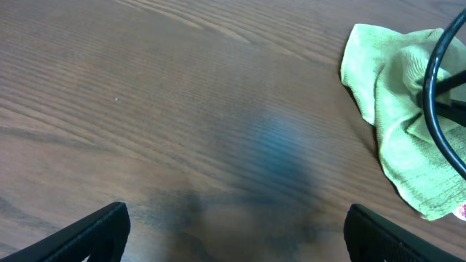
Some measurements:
Query: The cloth at (x=415, y=167), left of the hand or right of it?
Result: Pretty sure it's right.
Query: How far does the hand need to go straight ahead to be even with the cloth at (x=415, y=167) (millimetres)?
Result: Still 121 mm.
